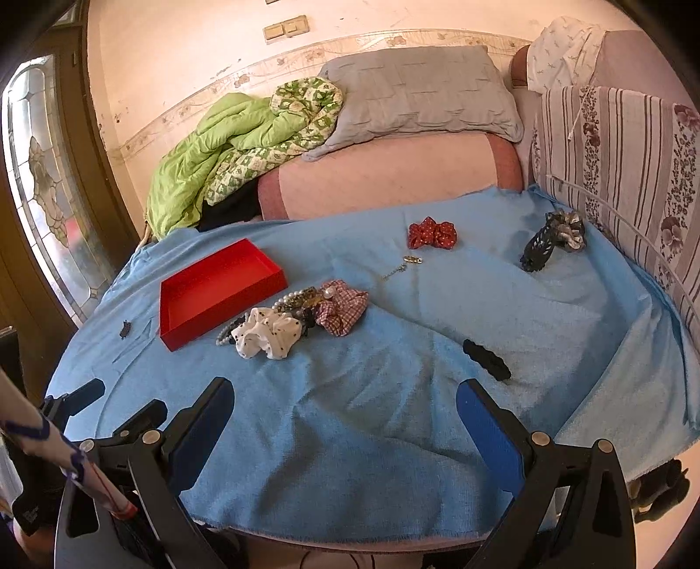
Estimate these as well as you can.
[request] So which is further, point column 380, row 349 or point column 504, row 123?
[reply] point column 504, row 123
[request] How far off is point column 308, row 325 from whoever took this picture? A rough figure will do. Spell it out.
[reply] three hundred forty-five millimetres
[request] As seen in the photo, which lies farther from the camera: point column 423, row 526 or point column 258, row 483?
[reply] point column 258, row 483
[request] Next: point column 530, row 170 or point column 431, row 409, which is closer to the camera?
[reply] point column 431, row 409
[request] Give an estimate of the distance between point column 431, row 409 and point column 504, row 123. A rough figure will do. Spell it out.
[reply] eight hundred four millimetres
[request] How far apart are point column 530, row 170 and point column 308, row 325 in real space, point to point? A rough figure will do. Spell it out.
[reply] seven hundred sixty-nine millimetres
